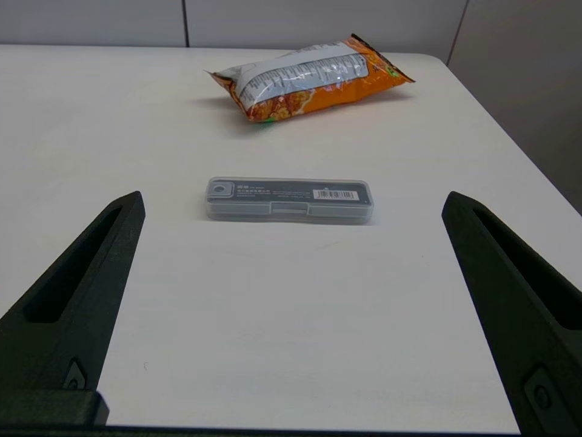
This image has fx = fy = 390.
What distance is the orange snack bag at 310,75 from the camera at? about 0.446 m
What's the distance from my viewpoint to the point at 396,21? about 0.622 m
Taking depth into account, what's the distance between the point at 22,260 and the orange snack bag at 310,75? about 0.341 m
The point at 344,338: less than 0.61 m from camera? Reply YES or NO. YES
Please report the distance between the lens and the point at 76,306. about 0.080 m
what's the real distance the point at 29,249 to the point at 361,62 about 0.402 m
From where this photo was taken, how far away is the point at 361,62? about 0.474 m
